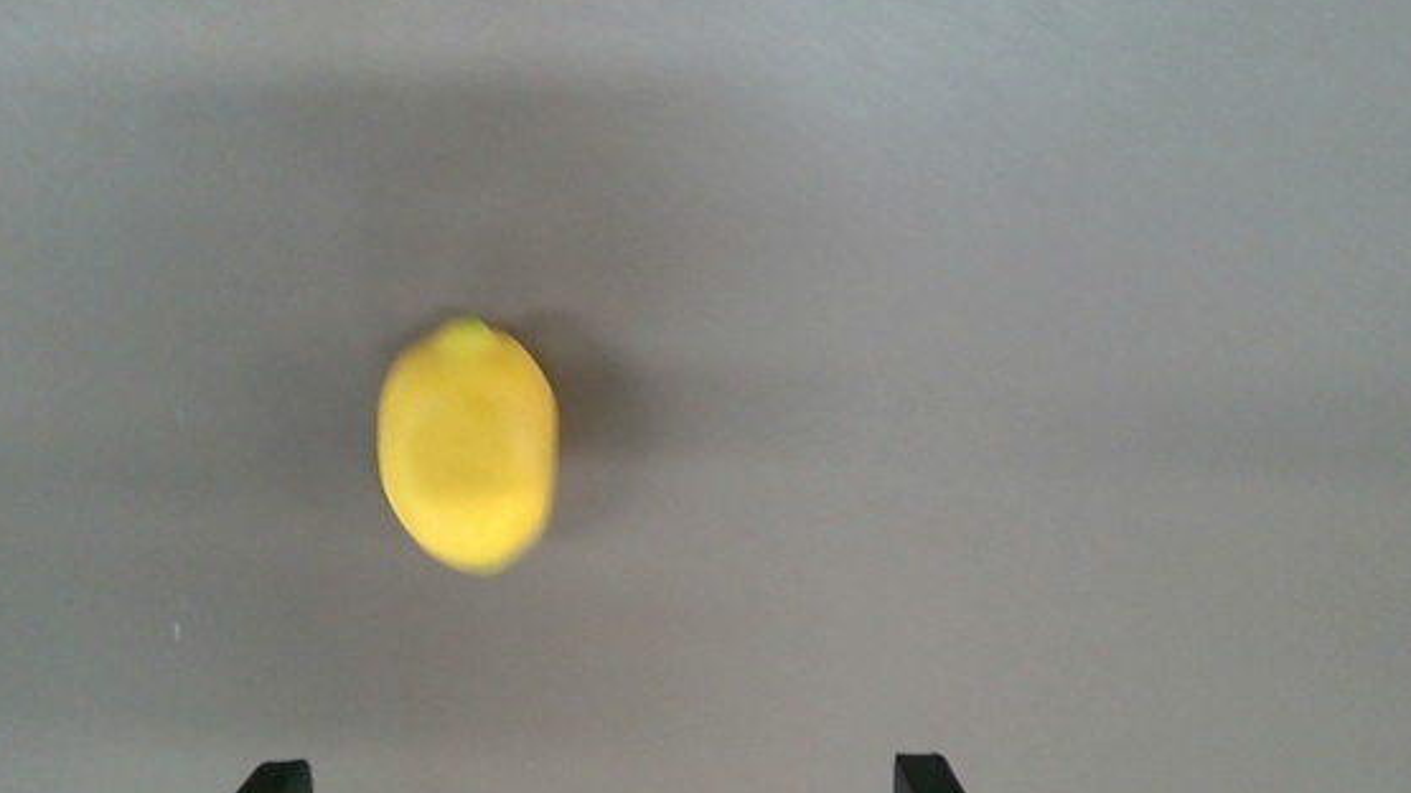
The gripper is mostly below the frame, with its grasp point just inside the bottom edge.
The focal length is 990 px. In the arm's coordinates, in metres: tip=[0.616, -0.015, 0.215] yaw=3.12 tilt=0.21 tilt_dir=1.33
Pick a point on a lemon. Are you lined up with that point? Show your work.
Lemon: at (469, 448)
Where the gripper would land: (661, 389)
Gap right in the image ≈ -0.064 m
Gap up in the image ≈ -0.007 m
Image right, in the arm's axes = (cos(yaw), sin(yaw)) = (cos(3.12), sin(3.12)) = (-1.000, 0.022)
Image up, in the arm's axes = (-sin(yaw), cos(yaw)) = (-0.022, -1.000)
Move = gap right · image right + gap up · image up = -0.064 · (-1.000, 0.022) + (-0.007) · (-0.022, -1.000) = (0.064, 0.006) m
New position = tip + move = (0.616, -0.015) + (0.064, 0.006) = (0.680, -0.009) m
Length of the move = √(0.064² + 0.006²) = 0.064 m
Lined up (within 0.02 m)? 0.064 ≥ 0.02, so no
